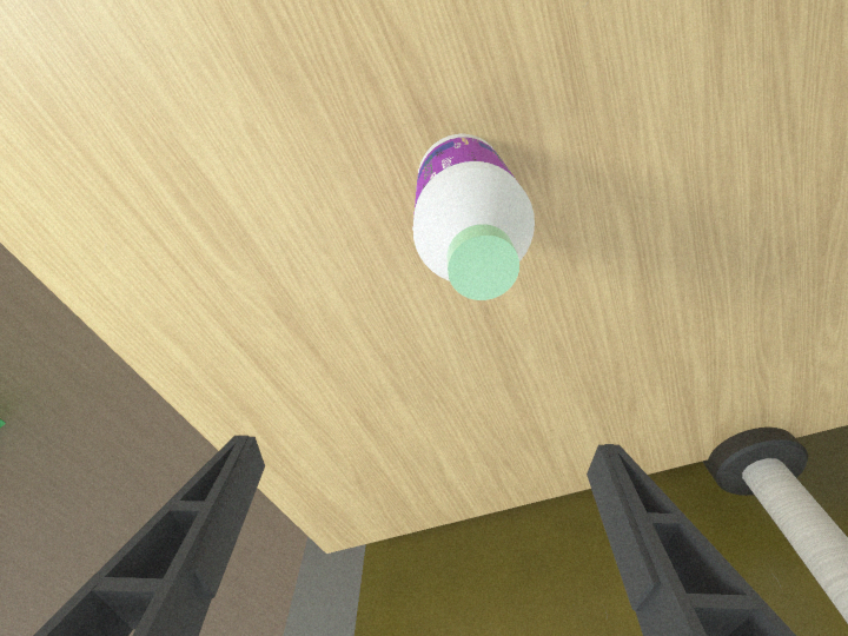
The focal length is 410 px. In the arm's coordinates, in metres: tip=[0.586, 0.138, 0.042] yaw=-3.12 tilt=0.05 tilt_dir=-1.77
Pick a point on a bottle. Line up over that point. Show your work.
Bottle: pixel (471, 216)
Where the gripper would land: (426, 263)
Offset right in the image: about 0.019 m
Offset up in the image: about 0.034 m
Image right, in the arm's axes = (cos(yaw), sin(yaw)) = (cos(-3.12), sin(-3.12)) = (-1.000, -0.022)
Image up, in the arm's axes = (-sin(yaw), cos(yaw)) = (0.022, -1.000)
Move = offset right * image right + offset up * image up = 0.019 * (-1.000, -0.022) + 0.034 * (0.022, -1.000) = (-0.018, -0.034) m
New position = tip + move = (0.586, 0.138) + (-0.018, -0.034) = (0.568, 0.104) m
Distance to move = sqrt((-0.018)^2 + (-0.034)^2) = 0.038 m
Lined up before moving (within 0.02 m)? 0.038 >= 0.02, so no
